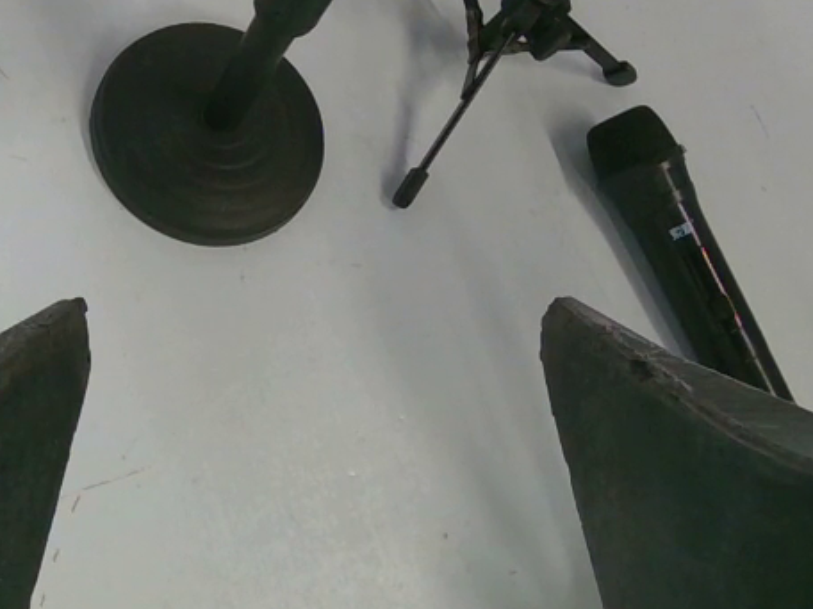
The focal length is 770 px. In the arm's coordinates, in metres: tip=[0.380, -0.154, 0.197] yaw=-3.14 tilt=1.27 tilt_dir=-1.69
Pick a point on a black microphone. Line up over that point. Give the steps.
Black microphone: at (635, 148)
Where the gripper would land: (154, 425)
Error right in the image ≈ 0.240 m
Error up in the image ≈ 0.152 m
Image right, in the arm's axes = (cos(yaw), sin(yaw)) = (cos(-3.14), sin(-3.14)) = (-1.000, -0.002)
Image up, in the arm's axes = (-sin(yaw), cos(yaw)) = (0.002, -1.000)
Move = error right × image right + error up × image up = 0.240 × (-1.000, -0.002) + 0.152 × (0.002, -1.000) = (-0.240, -0.152) m
New position = tip + move = (0.380, -0.154) + (-0.240, -0.152) = (0.140, -0.306) m
Distance to move = √((-0.240)² + (-0.152)²) = 0.284 m
Already lined up (within 0.02 m)? 0.284 ≥ 0.02, so no
